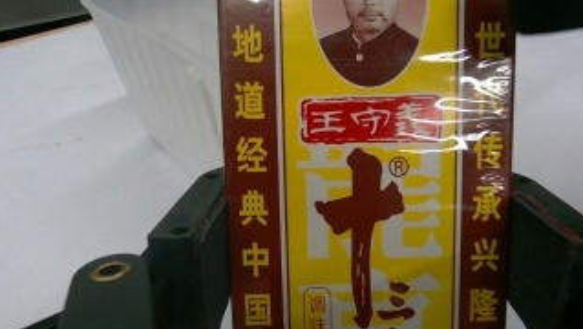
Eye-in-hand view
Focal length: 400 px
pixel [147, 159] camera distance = 26 centimetres
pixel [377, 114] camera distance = 7 centimetres
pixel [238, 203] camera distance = 8 centimetres
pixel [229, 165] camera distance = 8 centimetres
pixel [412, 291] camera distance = 7 centimetres
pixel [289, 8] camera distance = 7 centimetres
